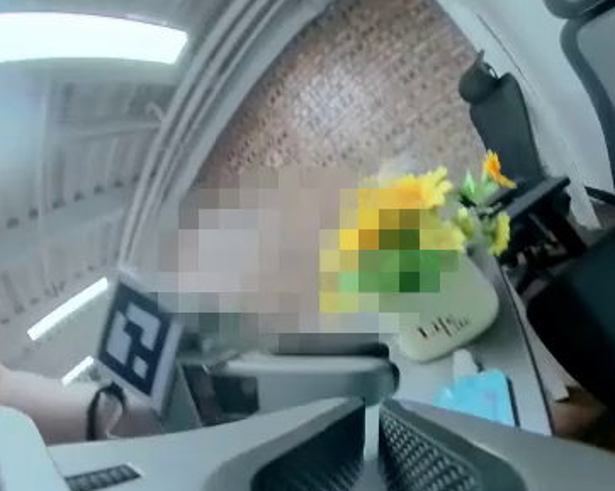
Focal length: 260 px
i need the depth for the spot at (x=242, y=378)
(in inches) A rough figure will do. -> 6 in
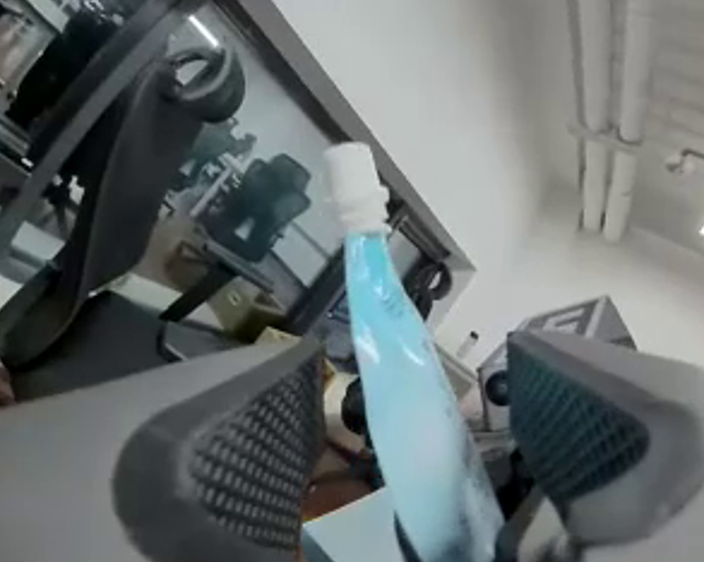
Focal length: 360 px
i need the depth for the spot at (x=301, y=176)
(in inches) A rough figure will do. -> 65 in
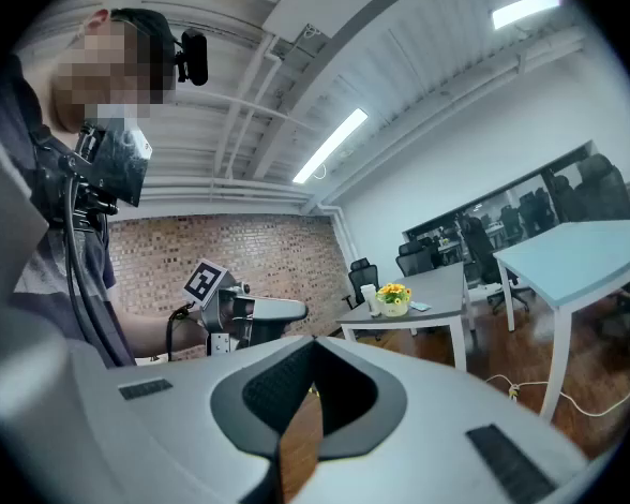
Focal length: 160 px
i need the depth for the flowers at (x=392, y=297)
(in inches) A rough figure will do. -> 30 in
